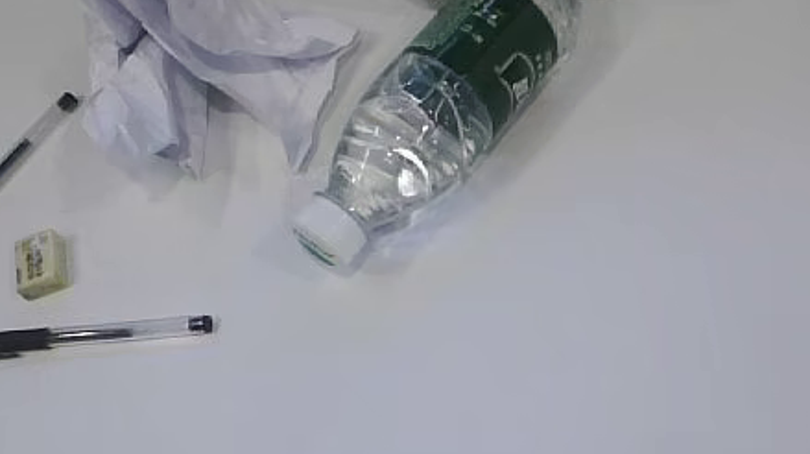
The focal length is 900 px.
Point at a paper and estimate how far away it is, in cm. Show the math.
Location: (205, 67)
Edges: (89, 57), (321, 117)
Span in the image = √((321 − 89)² + (117 − 57)²) = 240 px
Actual span ≈ 12.1 cm
Distance from the camera = focal length × actual span ÷ span in the image = 900 × 12.1 ÷ 240 = 45.4 cm
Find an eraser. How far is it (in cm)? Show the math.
Location: (37, 262)
Edges: (44, 229), (44, 296)
Span in the image = 296 − 229 = 67 px
Actual span ≈ 3.6 cm
Distance from the camera = focal length × actual span ÷ span in the image = 900 × 3.6 ÷ 67 = 48.4 cm
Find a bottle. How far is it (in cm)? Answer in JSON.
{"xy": [434, 113], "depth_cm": 40.0}
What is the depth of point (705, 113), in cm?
42.7
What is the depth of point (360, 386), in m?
0.395
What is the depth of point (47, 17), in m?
0.584
